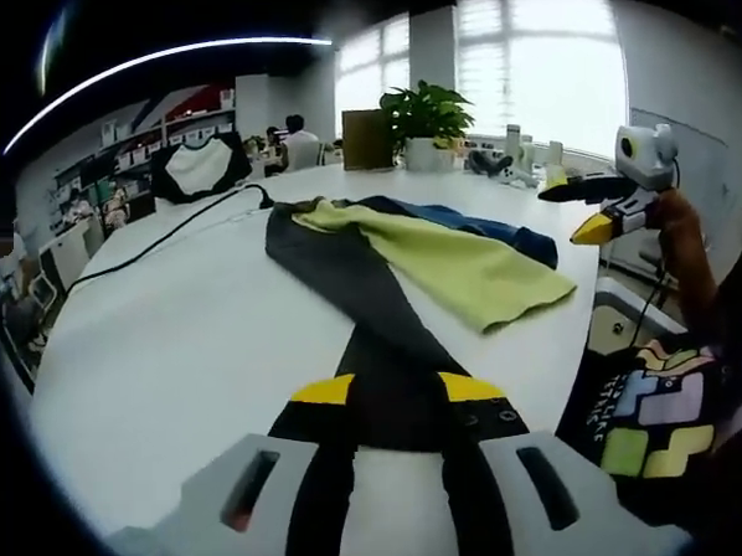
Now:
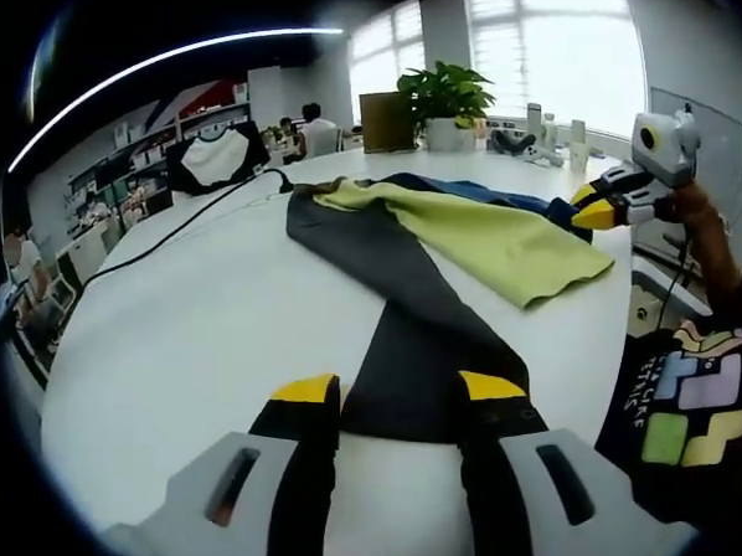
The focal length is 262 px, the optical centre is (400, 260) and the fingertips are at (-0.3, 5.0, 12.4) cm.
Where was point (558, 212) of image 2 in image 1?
[524, 241]
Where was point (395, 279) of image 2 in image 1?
[364, 303]
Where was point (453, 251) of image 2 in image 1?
[420, 276]
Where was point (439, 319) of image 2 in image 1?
[402, 343]
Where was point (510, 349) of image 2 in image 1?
[466, 371]
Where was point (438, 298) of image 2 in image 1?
[403, 322]
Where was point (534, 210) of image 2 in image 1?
[500, 238]
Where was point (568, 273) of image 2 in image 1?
[528, 299]
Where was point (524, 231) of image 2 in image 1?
[489, 258]
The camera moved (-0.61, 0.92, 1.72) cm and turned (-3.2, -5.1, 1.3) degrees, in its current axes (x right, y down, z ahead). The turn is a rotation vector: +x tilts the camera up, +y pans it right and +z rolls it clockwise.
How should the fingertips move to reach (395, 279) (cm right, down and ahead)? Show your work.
Same point in image 1: (364, 303)
Lens distortion: small
Corrected for the turn = (364, 303) rotated by (3.2, 5.1, -1.3) degrees = (389, 288)
Disparity in y = 288 - 279 = 9 px, too small to triangulate
Depth by eye ≈ 19.3 cm
Right of the camera = (x - centre x) * depth / focal length = (395 - 400) * 19.3 / 262 = -0.4 cm
Down from the camera = (y - centre y) * depth / focal length = (279 - 260) * 19.3 / 262 = 1.4 cm
Offset = (right, down, depth) - fingertips = (-0.4, 1.4, 19.3) - (-0.3, 5.0, 12.4) = (-0.1, -3.6, 6.9) cm
Between the fingers? no
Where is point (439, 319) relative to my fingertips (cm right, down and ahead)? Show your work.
Same point in image 1: (402, 343)
Lens distortion: too large to triangulate
Depth by eye ≈ 15.4 cm
Right of the camera ≈ 2.4 cm
Down from the camera ≈ 3.6 cm
Offset = (right, down, depth) - fingertips = (2.4, 3.6, 15.4) - (-0.3, 5.0, 12.4) = (2.7, -1.4, 3.0) cm
Between the fingers? no
